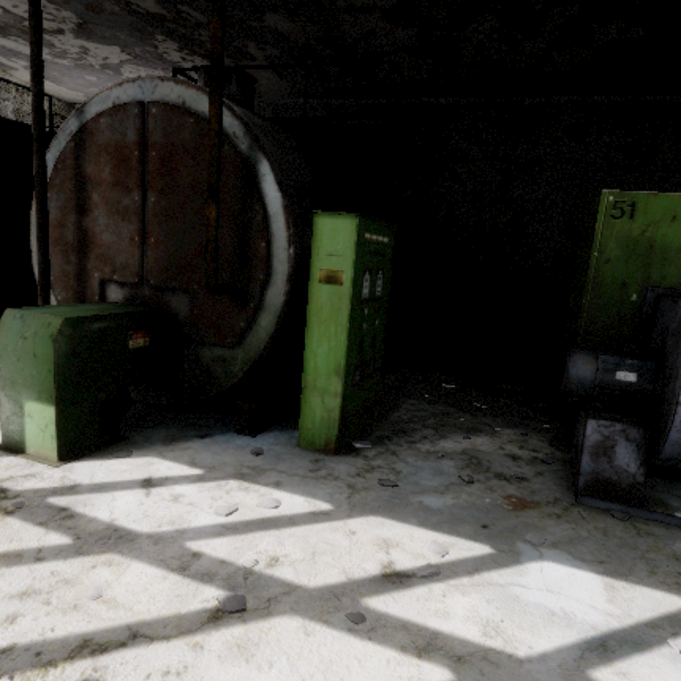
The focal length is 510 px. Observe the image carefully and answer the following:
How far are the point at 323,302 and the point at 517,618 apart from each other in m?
3.22

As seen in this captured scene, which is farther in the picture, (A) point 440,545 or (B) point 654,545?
(B) point 654,545

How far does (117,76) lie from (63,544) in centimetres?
1723

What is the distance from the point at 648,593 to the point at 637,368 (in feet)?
6.92

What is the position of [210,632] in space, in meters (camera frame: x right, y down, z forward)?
(-0.71, 1.60, 2.74)

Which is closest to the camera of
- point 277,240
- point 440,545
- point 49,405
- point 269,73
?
point 440,545

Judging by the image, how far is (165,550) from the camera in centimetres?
345

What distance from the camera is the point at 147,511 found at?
3937mm

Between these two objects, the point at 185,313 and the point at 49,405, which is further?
the point at 185,313

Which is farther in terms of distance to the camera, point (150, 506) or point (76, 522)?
point (150, 506)

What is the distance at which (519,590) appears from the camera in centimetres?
328

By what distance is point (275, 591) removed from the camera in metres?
3.11

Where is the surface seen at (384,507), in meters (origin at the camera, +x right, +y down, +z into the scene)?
(0.38, 1.43, 4.25)

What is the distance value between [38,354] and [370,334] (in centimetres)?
322

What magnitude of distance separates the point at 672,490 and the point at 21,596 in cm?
567

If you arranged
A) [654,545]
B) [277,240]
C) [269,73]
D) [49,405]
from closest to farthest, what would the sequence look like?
[654,545] → [49,405] → [277,240] → [269,73]

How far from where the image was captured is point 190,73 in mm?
15599

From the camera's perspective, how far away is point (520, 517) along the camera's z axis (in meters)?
4.25

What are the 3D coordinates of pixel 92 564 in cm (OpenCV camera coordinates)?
(-158, 144, 325)

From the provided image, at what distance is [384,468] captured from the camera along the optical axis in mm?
5054

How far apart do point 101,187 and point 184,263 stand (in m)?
1.36

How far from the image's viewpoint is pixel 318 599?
3.06 meters

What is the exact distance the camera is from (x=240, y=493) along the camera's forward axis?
4.32 m
